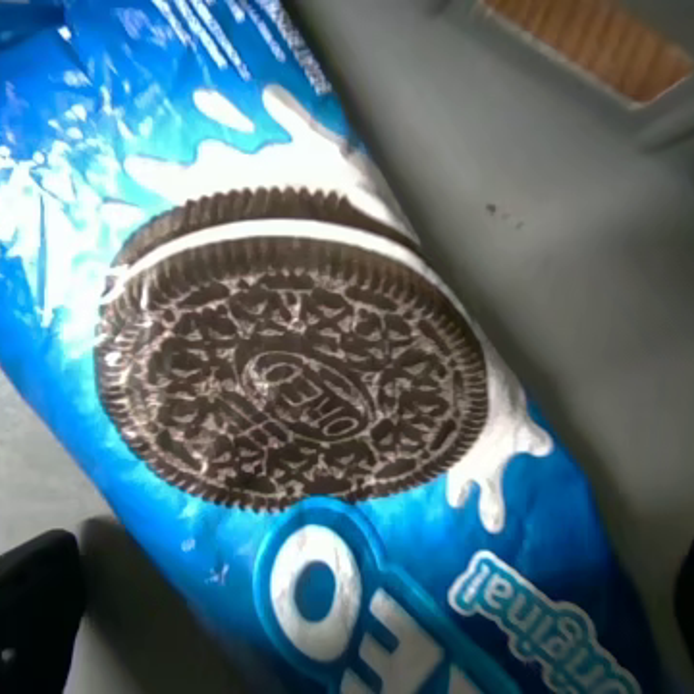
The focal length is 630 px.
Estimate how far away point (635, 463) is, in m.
0.105
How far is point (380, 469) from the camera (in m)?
0.081
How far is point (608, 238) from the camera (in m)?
0.100
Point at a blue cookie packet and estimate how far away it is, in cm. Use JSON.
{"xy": [99, 147], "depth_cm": 7.2}
